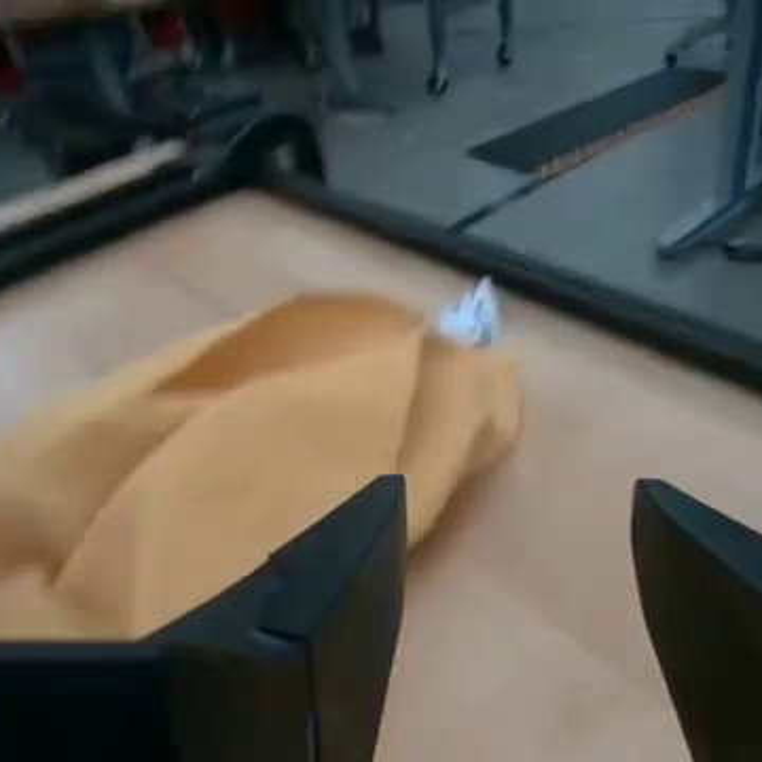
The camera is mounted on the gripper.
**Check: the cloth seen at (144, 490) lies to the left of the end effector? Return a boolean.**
true

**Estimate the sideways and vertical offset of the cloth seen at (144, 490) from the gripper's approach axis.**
left 12.2 cm; down 6.4 cm

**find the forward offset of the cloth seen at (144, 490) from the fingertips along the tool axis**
11.8 cm

